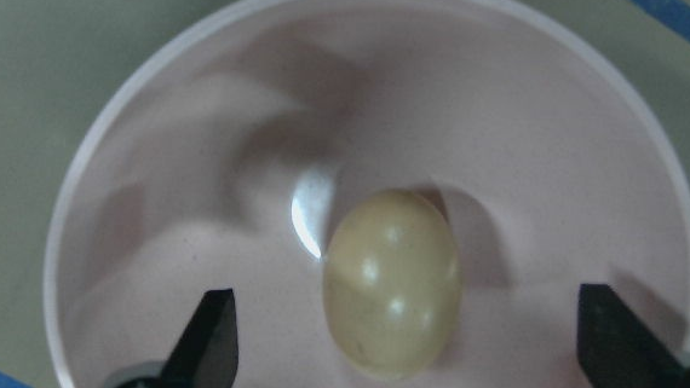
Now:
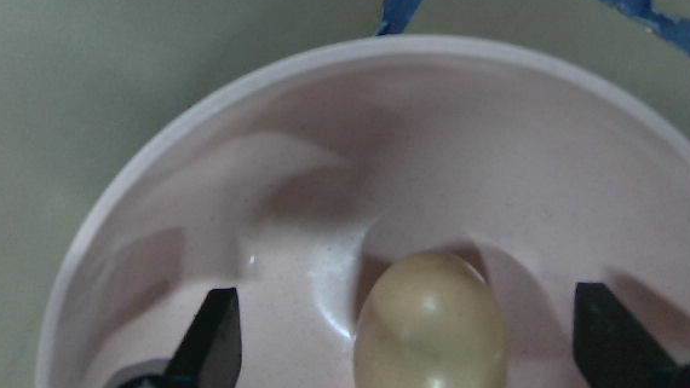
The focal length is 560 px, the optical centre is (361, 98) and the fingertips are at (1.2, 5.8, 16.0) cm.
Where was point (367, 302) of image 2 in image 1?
[335, 240]
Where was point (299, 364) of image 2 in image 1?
[281, 289]
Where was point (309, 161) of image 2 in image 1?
[286, 104]
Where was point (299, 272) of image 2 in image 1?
[280, 207]
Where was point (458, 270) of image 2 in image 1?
[419, 210]
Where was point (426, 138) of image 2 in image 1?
[398, 82]
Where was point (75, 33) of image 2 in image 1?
out of view
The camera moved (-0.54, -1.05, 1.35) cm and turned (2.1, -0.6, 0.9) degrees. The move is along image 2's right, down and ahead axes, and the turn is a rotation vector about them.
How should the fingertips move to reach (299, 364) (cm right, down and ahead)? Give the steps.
Same point in image 1: (281, 289)
Lens distortion: small
Corrected for the turn = (281, 289) rotated by (-2.1, 0.6, -0.9) degrees = (289, 313)
Parallax in y = 313 − 364 = -51 px
Pixels from centre = 313 − 98 = 215 px
Depth = (focal length × move down − pixels from centre × move ahead) ÷ parallax = (560 × (-1.05) − 215 × 1.35) ÷ (-51) = (-588 − 290.25) ÷ (-51) = -878.25 ÷ (-51) = 17.2 cm
Right of the camera = (x − centre x) × depth ÷ focal length = (299 − 361) × 17.2 ÷ 560 = -1.9 cm
Down from the camera = (y − centre y) × depth ÷ focal length = (364 − 98) × 17.2 ÷ 560 = 8.2 cm
Offset = (right, down, depth) − fingertips = (-1.9, 8.2, 17.2) − (1.2, 5.8, 16.0) = (-3.1, 2.4, 1.2) cm
Would the fingertips close on that exact spot? no
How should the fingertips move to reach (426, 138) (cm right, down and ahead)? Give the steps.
Same point in image 1: (398, 82)
Lens distortion: small
Corrected for the turn = (398, 82) rotated by (-2.1, 0.6, -0.9) degrees = (404, 102)
Parallax in y = 102 − 138 = -36 px
Pixels from centre = 102 − 98 = 4 px
Depth = (focal length × move down − pixels from centre × move ahead) ÷ parallax = (560 × (-1.05) − 4 × 1.35) ÷ (-36) = (-588 − 5.4) ÷ (-36) = -593.4 ÷ (-36) = 16.5 cm
Right of the camera = (x − centre x) × depth ÷ focal length = (426 − 361) × 16.5 ÷ 560 = 1.9 cm
Down from the camera = (y − centre y) × depth ÷ focal length = (138 − 98) × 16.5 ÷ 560 = 1.2 cm
Offset = (right, down, depth) − fingertips = (1.9, 1.2, 16.5) − (1.2, 5.8, 16.0) = (0.7, -4.6, 0.5) cm
Would the fingertips close on that exact spot? no
